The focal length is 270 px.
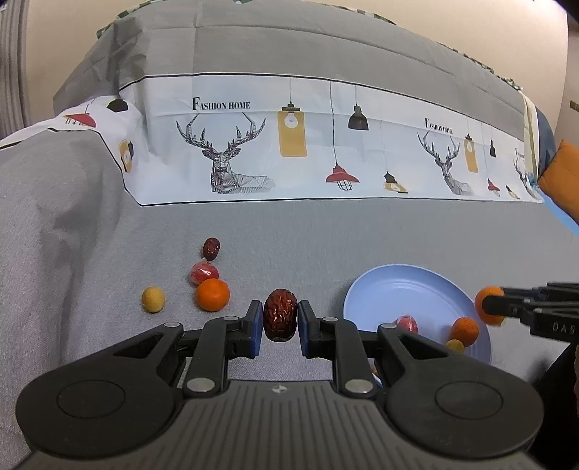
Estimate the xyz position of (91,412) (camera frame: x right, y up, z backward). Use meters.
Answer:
(-0.044, -0.039, -0.040)

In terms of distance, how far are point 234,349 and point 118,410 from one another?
0.191ft

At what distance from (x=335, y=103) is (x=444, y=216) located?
1.204ft

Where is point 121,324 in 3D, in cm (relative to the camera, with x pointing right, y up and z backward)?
(-17.7, -9.1, -24.7)

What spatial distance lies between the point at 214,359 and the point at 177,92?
57.7 cm

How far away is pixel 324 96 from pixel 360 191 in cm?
24.5

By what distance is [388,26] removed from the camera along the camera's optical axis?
53.9cm

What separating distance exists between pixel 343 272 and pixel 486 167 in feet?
2.65

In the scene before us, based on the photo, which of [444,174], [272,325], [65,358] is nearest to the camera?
[272,325]

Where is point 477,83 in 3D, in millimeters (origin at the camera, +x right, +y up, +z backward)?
(712, 579, -658)

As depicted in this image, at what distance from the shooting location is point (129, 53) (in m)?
0.42

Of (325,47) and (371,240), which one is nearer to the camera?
(371,240)

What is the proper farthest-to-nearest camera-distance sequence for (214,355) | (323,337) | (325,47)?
(325,47), (323,337), (214,355)

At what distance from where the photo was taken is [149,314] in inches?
10.48

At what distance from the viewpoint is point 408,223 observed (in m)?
0.48

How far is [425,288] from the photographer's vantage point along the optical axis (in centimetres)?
33.3

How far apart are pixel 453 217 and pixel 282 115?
18.06 inches

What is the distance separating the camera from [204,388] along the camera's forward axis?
58mm

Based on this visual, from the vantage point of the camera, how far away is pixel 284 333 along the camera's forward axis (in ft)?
0.45

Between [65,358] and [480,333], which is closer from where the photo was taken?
[65,358]

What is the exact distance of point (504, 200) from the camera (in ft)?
2.25

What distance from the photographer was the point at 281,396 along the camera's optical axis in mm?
57
